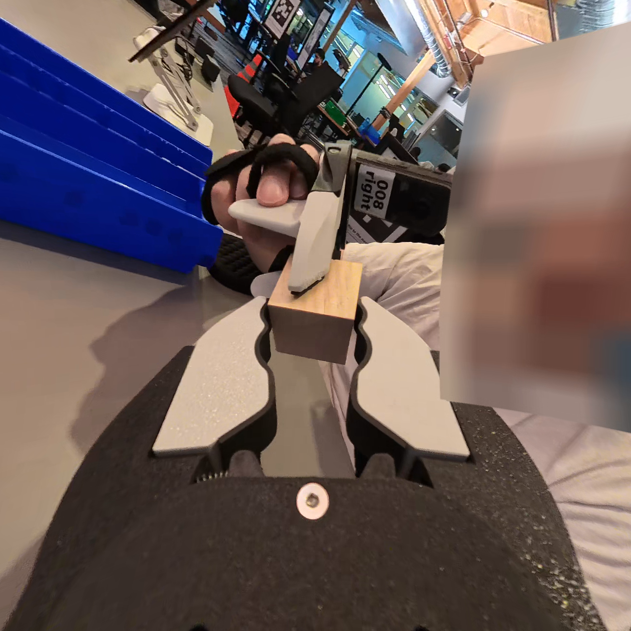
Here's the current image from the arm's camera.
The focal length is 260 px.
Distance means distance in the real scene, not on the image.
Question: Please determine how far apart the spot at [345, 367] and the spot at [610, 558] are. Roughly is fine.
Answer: 0.33 m.

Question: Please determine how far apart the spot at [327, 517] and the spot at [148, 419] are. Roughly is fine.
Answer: 0.05 m.

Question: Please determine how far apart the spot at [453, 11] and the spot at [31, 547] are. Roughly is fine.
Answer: 7.78 m.

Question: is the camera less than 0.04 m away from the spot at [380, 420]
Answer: No.

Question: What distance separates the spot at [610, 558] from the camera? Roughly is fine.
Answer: 0.24 m.

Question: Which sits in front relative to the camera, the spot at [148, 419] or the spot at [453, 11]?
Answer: The spot at [148, 419].

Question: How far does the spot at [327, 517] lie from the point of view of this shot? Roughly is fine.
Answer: 0.05 m.

